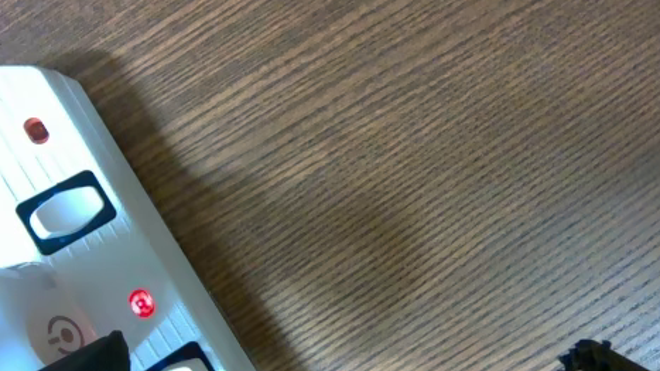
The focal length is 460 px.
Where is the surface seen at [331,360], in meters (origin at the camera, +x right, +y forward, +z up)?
(0.001, 0.139, -0.053)

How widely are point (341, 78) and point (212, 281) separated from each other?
0.240 feet

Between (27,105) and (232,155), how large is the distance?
0.182ft

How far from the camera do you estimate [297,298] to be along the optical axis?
140mm

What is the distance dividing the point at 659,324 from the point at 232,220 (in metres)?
0.131

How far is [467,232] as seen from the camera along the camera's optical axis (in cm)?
13.5

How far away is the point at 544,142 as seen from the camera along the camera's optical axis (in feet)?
0.436

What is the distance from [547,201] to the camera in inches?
5.23

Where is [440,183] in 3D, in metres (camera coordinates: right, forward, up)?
(0.033, 0.136, 0.001)

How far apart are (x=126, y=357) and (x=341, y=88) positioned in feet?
0.296

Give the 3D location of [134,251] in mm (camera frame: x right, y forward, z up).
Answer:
(-52, 125, -18)

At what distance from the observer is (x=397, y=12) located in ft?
0.450

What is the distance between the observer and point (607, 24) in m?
0.131

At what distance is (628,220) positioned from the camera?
5.14 inches

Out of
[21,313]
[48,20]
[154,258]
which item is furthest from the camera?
[48,20]

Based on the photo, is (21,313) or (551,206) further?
(551,206)

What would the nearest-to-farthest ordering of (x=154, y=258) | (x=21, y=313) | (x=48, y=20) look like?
(x=21, y=313) < (x=154, y=258) < (x=48, y=20)

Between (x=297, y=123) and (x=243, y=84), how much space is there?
21mm

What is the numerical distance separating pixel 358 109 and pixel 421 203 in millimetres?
34

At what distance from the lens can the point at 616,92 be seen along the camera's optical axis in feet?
0.430

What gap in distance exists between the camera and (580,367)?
89 mm
